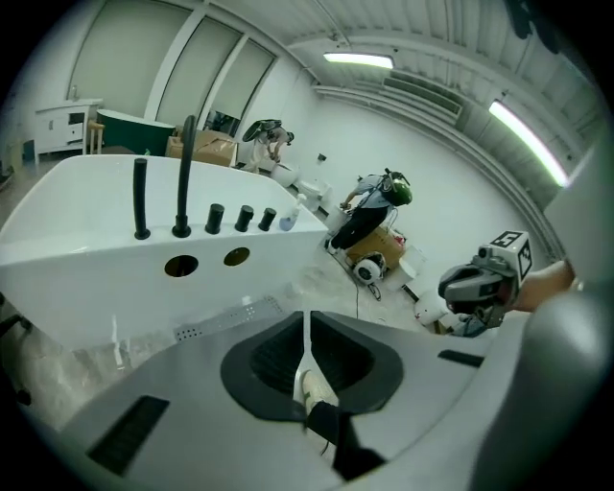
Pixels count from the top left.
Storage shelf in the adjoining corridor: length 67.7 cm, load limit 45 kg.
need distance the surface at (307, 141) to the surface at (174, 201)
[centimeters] 362 cm
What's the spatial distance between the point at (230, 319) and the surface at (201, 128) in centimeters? 317 cm
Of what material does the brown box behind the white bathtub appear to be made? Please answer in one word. Cardboard
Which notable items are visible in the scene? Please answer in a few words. Bathtubs, black tap fittings, boxes, people, a handheld gripper, ceiling lights
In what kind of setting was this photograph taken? It was taken in a white-walled indoor room that resembles a bathroom-fixture workshop or showroom.
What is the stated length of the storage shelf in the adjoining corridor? The stated length of the storage shelf is 67.7 cm.
